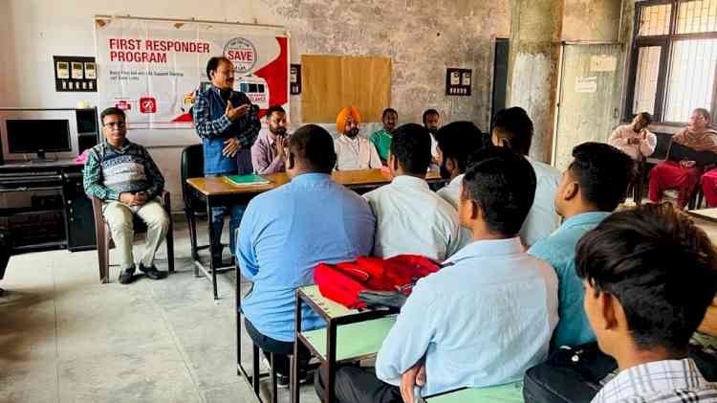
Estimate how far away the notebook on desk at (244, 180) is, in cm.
425.8
